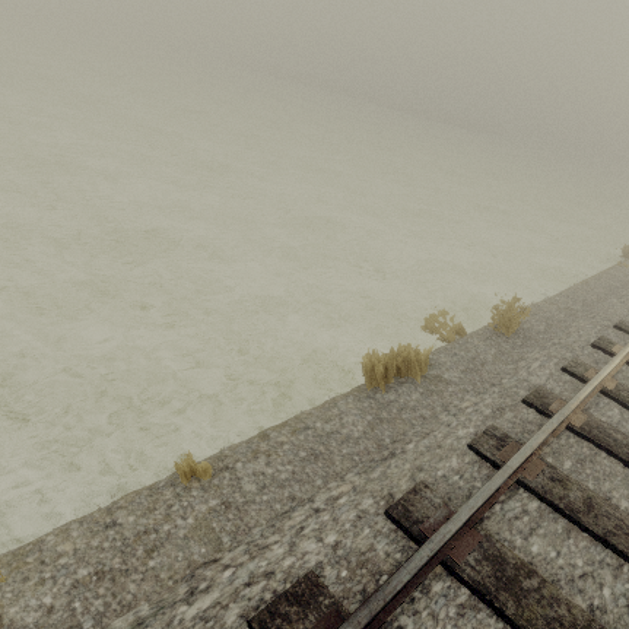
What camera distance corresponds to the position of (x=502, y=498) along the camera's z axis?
427 cm

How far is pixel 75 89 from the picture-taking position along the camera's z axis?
23987mm

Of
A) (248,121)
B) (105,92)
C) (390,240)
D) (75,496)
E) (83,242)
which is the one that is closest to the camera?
(75,496)

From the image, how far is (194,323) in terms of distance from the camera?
8224mm

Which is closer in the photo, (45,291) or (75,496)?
(75,496)

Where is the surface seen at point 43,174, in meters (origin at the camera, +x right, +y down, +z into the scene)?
(-7.38, -3.81, 13.03)

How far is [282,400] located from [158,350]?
2121mm

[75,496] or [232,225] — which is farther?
[232,225]

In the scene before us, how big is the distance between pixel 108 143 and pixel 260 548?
677 inches

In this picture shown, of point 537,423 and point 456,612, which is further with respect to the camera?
point 537,423

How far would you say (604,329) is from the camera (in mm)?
8452

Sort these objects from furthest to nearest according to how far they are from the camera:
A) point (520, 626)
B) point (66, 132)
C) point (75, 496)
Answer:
point (66, 132) → point (75, 496) → point (520, 626)

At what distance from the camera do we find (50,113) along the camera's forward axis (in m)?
18.7

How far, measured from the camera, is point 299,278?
1078 centimetres

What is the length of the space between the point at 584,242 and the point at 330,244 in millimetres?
13301

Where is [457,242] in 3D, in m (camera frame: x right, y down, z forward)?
(4.94, -2.45, 15.99)

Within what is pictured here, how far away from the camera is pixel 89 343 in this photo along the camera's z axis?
23.4 ft

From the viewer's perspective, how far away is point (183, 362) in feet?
23.6

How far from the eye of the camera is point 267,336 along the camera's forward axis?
833 cm

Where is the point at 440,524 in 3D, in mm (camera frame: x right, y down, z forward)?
(1037, 1730, 3779)

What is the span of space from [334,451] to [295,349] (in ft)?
12.1

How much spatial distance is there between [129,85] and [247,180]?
18.0 meters
